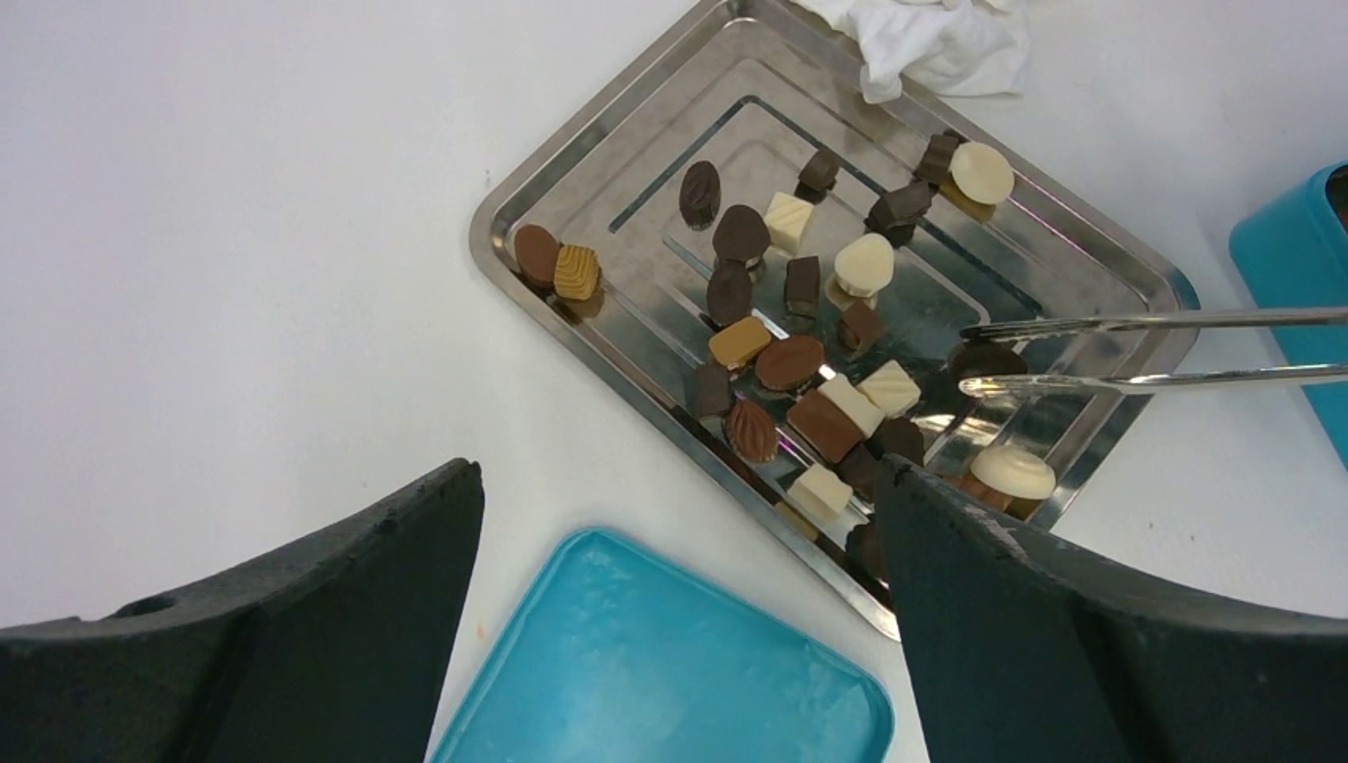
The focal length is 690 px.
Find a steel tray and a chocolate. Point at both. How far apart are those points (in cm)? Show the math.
Steel tray: at (736, 96), depth ≈ 42.4 cm
Chocolate: at (700, 194), depth ≈ 39.6 cm
Difference across the image ≈ 7.3 cm
Depth difference = 42.4 - 39.6 = 2.8 cm
Distance = √(difference across the image² + depth difference²) = √(7.3² + 2.8²) = 7.8 cm
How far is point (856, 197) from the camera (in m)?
0.403
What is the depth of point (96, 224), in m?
0.422
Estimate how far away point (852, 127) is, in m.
0.415
